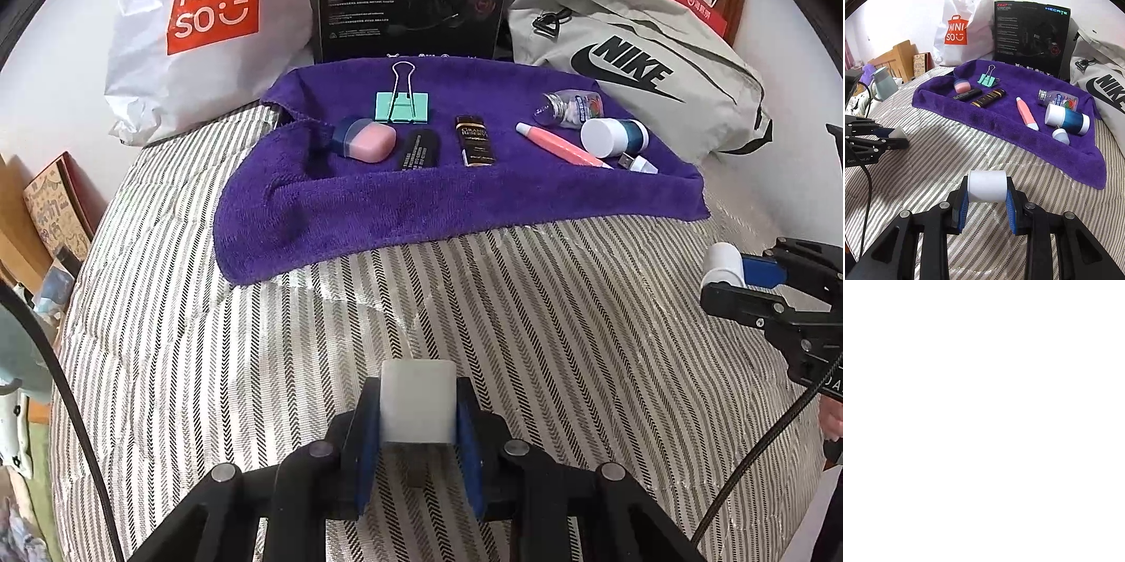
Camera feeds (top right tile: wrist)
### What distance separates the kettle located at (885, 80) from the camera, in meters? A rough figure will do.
0.48 meters

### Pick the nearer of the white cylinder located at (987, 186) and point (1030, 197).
the white cylinder located at (987, 186)

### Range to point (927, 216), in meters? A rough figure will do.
0.06 meters

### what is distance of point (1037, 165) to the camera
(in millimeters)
165 millimeters

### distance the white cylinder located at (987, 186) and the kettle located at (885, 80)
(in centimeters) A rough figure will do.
72 centimeters

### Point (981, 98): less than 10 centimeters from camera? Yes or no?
no

